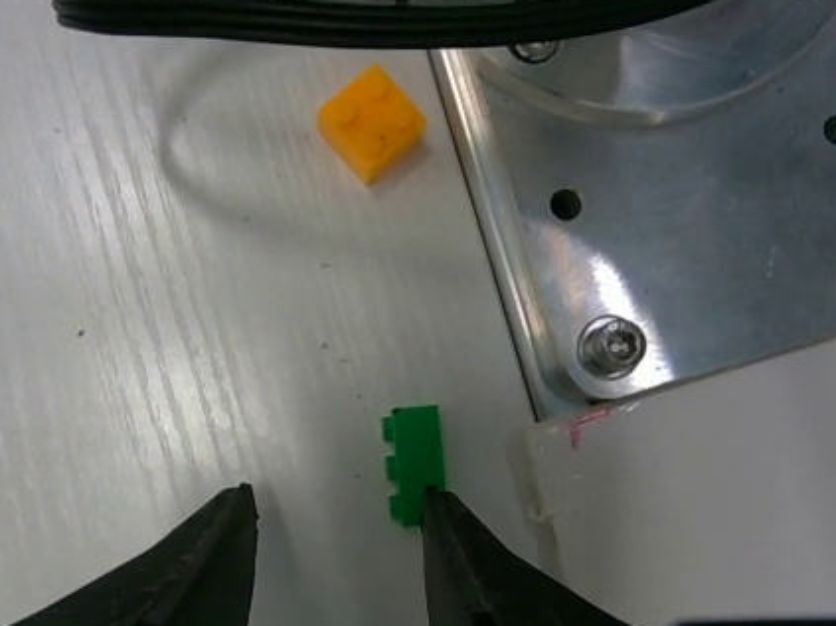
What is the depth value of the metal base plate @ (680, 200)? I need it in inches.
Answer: 6.0
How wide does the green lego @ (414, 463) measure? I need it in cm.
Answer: 1.2
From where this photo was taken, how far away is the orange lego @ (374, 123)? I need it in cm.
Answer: 15.5
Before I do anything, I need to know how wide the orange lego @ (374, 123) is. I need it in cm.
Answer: 1.8
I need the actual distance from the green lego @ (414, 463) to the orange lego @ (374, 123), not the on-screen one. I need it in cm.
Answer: 6.9
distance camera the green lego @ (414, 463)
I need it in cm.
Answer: 15.5
